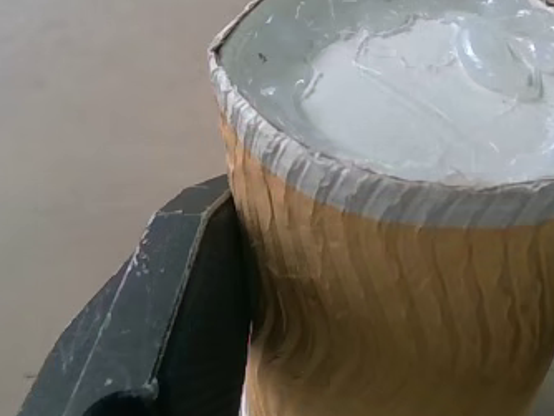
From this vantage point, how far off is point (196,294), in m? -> 0.072 m.
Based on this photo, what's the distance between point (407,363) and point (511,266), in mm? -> 17 mm.
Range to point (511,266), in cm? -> 6.9 cm.
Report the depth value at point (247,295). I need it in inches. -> 3.6 in.
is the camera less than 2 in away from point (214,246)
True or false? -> False.
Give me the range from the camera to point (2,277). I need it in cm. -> 15.8 cm.
